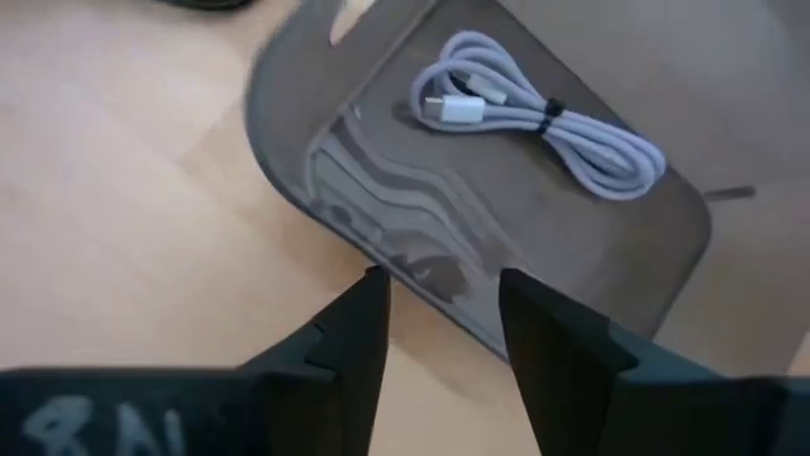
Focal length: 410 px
Where does the grey tray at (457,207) sit laterally compared with the fingertips? Tell me briefly. Answer: 10 millimetres right, roughly.
gripper pushed 46 millimetres where it points... still short of the grey tray? (yes/no) Answer: Yes.
wrist camera vertical offset from the gripper axis to the grey tray
Tell me briefly. Answer: Approximately 6 millimetres up.
